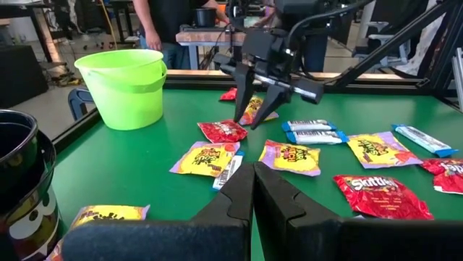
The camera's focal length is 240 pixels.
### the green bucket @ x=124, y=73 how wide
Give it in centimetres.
about 11.7 centimetres

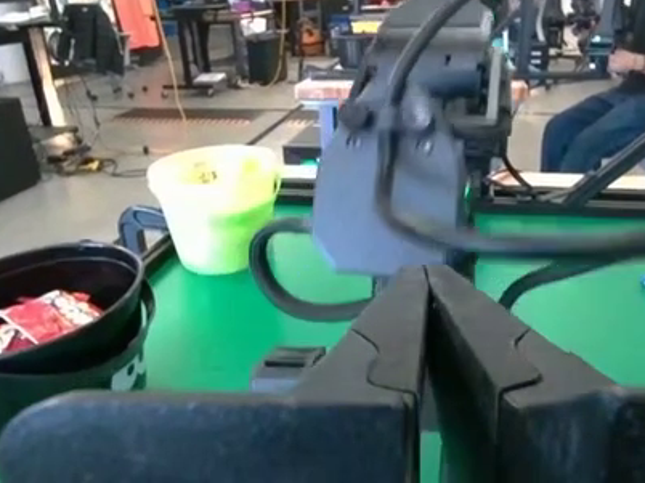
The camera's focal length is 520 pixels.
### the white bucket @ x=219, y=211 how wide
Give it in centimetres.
about 12.0 centimetres

